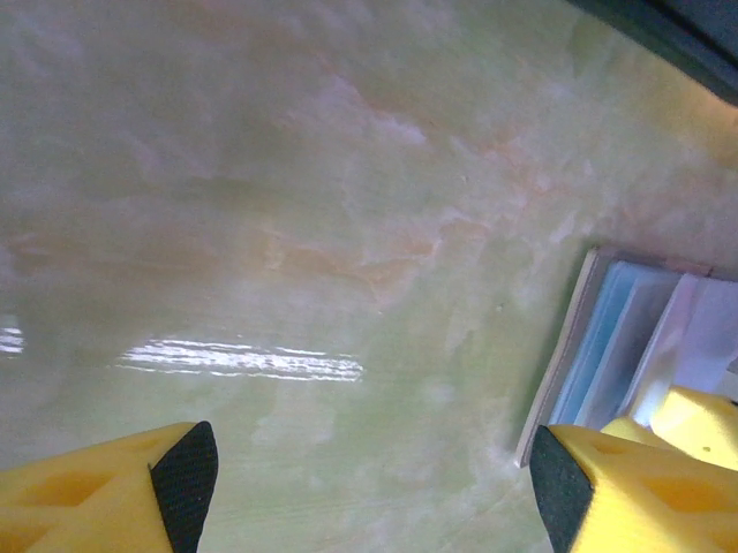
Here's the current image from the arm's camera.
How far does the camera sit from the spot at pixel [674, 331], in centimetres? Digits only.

22

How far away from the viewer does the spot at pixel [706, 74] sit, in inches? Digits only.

5

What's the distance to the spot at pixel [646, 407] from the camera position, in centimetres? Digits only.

23

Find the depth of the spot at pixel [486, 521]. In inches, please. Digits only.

9

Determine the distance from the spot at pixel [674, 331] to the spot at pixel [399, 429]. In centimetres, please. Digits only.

15

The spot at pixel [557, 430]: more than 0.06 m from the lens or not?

Yes.

